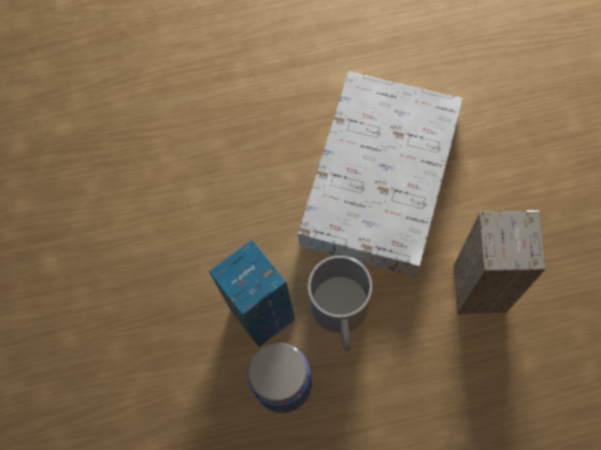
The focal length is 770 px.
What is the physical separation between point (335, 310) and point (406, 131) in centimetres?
27.9

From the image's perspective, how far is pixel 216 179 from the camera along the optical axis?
3.849 feet

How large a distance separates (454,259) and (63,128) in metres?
0.629

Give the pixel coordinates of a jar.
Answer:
(280,377)

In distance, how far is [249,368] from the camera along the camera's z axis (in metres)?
0.964

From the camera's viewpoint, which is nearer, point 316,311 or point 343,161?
point 316,311

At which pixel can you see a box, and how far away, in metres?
[498, 261], 0.885 metres

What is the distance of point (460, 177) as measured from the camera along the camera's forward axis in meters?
1.157

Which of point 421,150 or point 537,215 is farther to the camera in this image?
point 421,150

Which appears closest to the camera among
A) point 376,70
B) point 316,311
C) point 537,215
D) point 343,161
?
point 537,215

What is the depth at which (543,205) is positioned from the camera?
1136 mm

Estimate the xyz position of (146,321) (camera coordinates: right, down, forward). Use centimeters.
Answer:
(-21.9, 13.8, 110.3)

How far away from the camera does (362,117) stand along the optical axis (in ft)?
3.726

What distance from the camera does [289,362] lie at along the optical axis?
3.166 feet

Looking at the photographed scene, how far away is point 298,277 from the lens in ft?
3.659

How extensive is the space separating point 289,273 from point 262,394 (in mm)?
219

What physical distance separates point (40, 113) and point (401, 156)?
56.8 centimetres

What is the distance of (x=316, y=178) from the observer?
1.106m

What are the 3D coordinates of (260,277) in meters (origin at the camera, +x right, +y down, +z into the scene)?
(-0.047, 0.062, 0.910)
